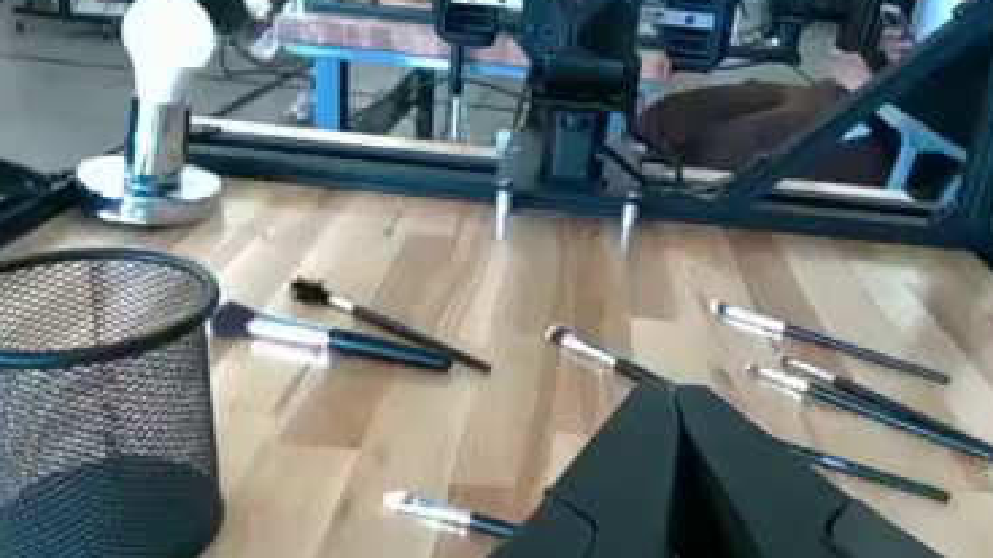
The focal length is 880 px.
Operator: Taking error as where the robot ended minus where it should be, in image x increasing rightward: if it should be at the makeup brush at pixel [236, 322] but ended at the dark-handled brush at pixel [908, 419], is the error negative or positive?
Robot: Positive
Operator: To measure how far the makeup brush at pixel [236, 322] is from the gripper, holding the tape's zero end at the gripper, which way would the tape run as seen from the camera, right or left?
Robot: Left
